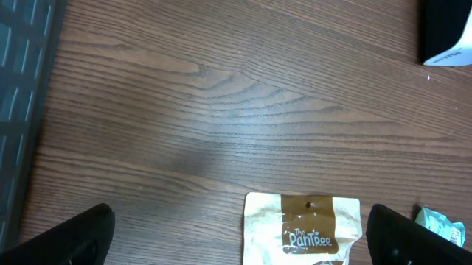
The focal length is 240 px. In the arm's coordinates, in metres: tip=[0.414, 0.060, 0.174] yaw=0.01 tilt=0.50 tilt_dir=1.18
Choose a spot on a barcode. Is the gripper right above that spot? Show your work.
Barcode: at (456, 232)
Spot straight below the gripper: (202, 163)
Gap right in the image ~ 0.347 m
Gap up in the image ~ -0.100 m
Image right, in the arm's axes = (cos(yaw), sin(yaw)) = (cos(0.01), sin(0.01)) = (1.000, 0.010)
Image up, in the arm's axes = (-sin(yaw), cos(yaw)) = (-0.010, 1.000)
Move = gap right * image right + gap up * image up = 0.347 * (1.000, 0.010) + (-0.100) * (-0.010, 1.000) = (0.348, -0.097) m
Goal = tip + move = (0.414, 0.060) + (0.348, -0.097) = (0.762, -0.037) m
Distance to move = sqrt(0.348**2 + (-0.097)**2) = 0.361 m
Lined up (within 0.02 m)? 0.361 >= 0.02, so no
